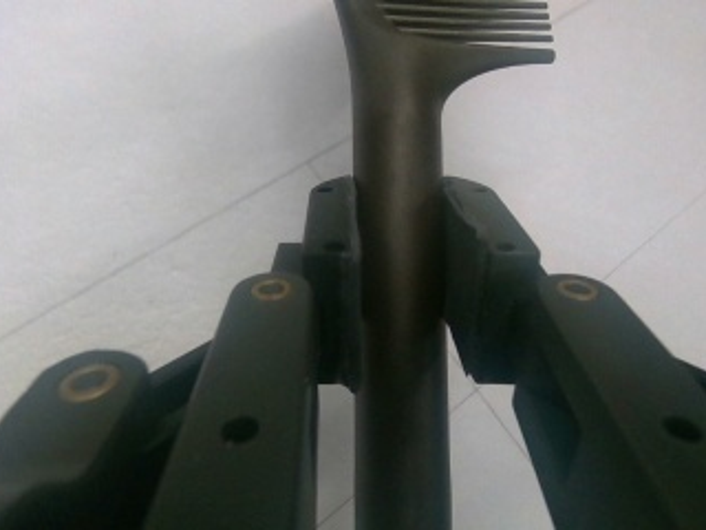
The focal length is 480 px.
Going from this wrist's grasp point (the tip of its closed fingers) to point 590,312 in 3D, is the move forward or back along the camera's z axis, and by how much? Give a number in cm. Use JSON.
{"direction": "back", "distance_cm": 3.7}

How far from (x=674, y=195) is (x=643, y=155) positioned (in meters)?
0.019

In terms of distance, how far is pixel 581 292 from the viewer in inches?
2.99

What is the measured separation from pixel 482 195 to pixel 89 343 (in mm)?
115

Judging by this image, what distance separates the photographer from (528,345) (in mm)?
78

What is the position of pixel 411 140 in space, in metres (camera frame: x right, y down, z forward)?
(0.011, -0.024, 0.093)

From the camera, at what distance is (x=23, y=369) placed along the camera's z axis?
13.4 centimetres

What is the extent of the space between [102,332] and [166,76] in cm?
8.8

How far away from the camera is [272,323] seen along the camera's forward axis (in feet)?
0.231

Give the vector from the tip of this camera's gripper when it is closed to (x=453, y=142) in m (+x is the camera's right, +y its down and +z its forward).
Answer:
(0.029, -0.040, 0.066)

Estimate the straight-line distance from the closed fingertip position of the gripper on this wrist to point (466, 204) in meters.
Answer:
0.021

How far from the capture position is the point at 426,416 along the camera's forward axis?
9.4cm

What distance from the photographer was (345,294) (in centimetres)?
8.2

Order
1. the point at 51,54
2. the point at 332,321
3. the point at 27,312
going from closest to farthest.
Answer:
the point at 332,321
the point at 27,312
the point at 51,54

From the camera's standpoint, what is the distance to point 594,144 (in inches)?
7.18

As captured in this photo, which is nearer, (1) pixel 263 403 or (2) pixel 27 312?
(1) pixel 263 403

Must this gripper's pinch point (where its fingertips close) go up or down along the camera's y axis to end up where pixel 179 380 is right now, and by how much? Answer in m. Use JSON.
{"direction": "down", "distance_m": 0.022}

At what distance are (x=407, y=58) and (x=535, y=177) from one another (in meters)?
0.099

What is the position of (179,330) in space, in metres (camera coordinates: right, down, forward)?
(-0.051, 0.019, 0.142)

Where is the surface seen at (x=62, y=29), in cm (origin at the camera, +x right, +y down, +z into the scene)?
(-9.8, -8.0, 16.4)

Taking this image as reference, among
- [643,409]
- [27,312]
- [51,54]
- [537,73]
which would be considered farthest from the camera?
[537,73]

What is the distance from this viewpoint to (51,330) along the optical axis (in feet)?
0.451

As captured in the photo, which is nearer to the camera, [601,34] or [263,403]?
[263,403]

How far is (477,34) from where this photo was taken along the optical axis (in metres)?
0.098

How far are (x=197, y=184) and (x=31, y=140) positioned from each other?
0.052 m

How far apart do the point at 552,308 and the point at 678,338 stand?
127 mm

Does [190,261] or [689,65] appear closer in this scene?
[190,261]
